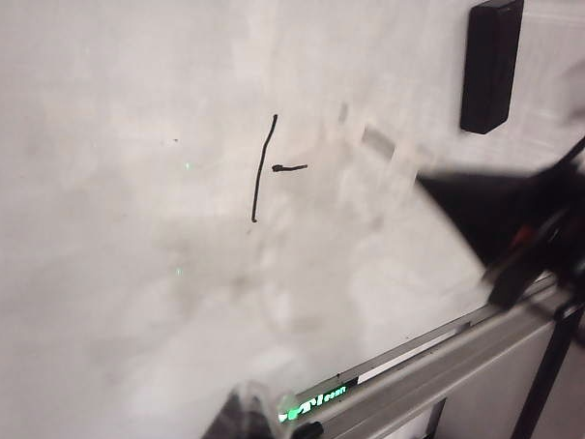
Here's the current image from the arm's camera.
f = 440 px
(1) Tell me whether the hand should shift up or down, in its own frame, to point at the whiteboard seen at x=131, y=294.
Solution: down
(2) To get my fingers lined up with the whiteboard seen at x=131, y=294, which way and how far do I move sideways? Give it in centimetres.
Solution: 10.0 cm to the left
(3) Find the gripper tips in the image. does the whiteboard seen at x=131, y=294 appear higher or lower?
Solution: higher
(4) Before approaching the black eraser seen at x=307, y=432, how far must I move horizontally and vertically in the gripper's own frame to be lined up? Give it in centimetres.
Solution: 3.2 cm to the right and 34.7 cm down
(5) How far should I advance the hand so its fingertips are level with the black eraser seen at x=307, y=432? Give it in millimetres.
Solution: approx. 253 mm
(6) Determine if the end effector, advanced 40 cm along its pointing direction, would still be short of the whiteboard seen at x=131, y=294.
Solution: no
